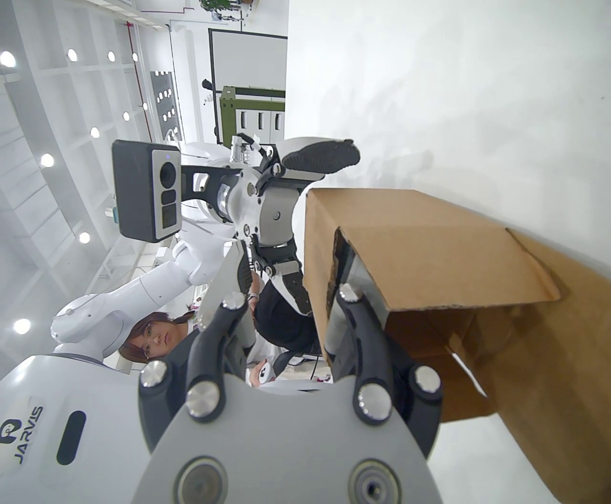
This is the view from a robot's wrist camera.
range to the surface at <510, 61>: 10cm.
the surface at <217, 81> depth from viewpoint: 136cm.
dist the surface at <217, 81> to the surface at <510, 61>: 165cm.
